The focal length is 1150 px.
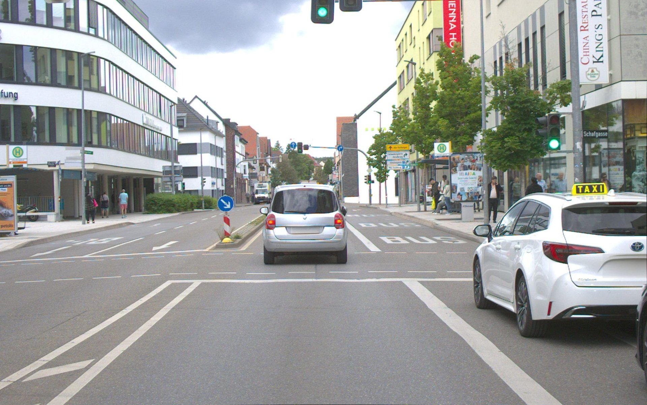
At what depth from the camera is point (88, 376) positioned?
9210 mm

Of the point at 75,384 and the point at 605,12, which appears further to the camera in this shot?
the point at 605,12

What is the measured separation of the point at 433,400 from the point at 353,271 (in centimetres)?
1241

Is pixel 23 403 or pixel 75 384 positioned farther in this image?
pixel 75 384

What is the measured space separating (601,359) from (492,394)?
2.20 m

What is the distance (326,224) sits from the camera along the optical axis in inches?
858

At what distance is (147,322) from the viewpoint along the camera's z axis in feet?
42.8

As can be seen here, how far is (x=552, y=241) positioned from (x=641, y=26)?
70.5ft

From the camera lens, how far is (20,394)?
8.50 m

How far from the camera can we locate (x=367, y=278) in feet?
63.7

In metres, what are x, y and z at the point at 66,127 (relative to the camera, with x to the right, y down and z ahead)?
(-16.42, -4.53, 74.50)

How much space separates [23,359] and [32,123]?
6239cm

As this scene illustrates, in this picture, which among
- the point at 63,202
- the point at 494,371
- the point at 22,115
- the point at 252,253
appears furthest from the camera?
the point at 22,115

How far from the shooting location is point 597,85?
31.9 metres

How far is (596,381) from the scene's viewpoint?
358 inches

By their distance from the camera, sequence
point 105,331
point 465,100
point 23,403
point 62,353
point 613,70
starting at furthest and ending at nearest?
point 465,100
point 613,70
point 105,331
point 62,353
point 23,403

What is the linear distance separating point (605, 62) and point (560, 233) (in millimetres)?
22011

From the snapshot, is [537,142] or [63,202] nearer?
[537,142]

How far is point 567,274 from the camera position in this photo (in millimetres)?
10674

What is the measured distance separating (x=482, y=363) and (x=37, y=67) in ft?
225

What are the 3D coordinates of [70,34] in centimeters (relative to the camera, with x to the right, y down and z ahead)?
(-1592, -1030, 7322)

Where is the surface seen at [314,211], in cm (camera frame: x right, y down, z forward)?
(-13, 24, 2184)

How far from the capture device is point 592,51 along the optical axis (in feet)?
105
